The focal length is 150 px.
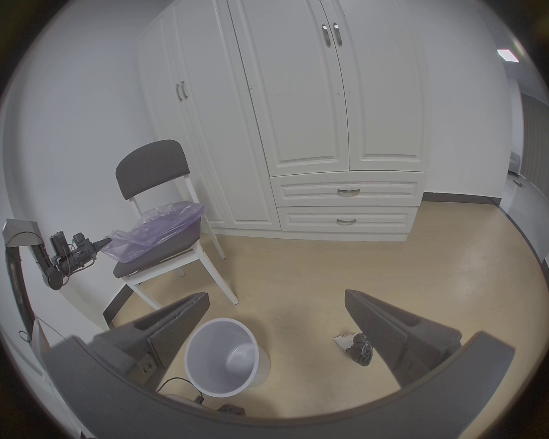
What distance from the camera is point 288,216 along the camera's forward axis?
88.7cm

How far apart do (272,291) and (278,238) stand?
0.41 meters

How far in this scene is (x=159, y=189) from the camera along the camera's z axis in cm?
107.9

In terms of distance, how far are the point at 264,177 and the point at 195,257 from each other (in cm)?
52.3

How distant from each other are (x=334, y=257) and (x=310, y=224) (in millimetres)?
241

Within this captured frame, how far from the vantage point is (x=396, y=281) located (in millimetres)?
562

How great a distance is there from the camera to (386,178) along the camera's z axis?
1.891 feet

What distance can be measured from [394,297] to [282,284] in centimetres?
54.4

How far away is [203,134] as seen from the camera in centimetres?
72.0

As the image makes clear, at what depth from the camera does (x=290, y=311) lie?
1.946 feet

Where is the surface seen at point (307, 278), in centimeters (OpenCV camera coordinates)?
(16.9, 29.9, 72.6)

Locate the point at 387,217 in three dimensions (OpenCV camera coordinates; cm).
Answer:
(60.8, -1.6, 68.0)

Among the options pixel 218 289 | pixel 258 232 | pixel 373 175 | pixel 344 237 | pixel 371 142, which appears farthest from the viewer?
pixel 258 232

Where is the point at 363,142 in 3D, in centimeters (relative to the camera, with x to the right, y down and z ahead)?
(38.3, -33.4, 53.2)

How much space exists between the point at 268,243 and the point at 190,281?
587mm

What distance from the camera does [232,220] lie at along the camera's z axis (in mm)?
1059

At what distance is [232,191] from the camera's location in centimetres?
89.8

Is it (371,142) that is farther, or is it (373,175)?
(373,175)

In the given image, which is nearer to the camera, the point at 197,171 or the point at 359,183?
the point at 359,183

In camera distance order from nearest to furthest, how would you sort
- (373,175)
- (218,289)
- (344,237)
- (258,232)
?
(373,175)
(218,289)
(344,237)
(258,232)

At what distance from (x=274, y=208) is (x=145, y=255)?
0.68 meters

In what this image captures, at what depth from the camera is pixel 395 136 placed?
1.528 feet
